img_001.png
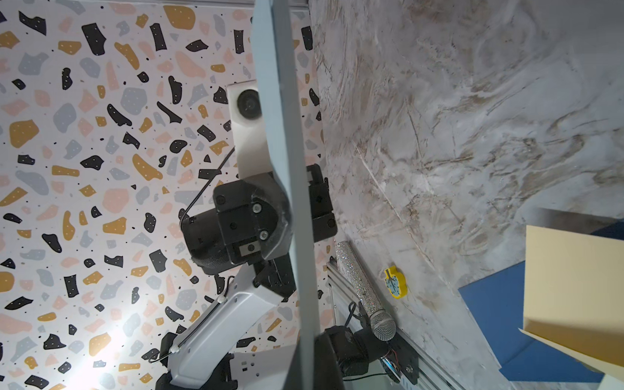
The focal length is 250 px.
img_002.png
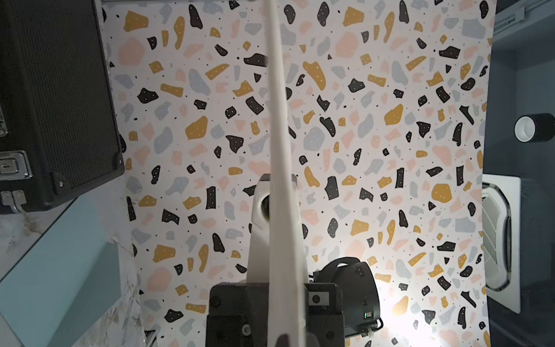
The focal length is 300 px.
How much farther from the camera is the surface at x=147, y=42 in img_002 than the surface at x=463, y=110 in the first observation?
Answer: 0.379 m.
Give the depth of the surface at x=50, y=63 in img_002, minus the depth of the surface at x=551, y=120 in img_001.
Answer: 0.132 m.
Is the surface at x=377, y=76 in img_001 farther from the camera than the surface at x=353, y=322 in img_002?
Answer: Yes.
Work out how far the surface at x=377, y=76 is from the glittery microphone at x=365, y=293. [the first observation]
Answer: 0.412 m.
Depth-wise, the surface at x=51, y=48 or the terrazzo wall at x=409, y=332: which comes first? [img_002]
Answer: The surface at x=51, y=48.
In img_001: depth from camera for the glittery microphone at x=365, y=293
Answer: 0.554 m.
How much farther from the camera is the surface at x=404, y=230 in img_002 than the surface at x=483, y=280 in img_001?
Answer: 0.492 m.
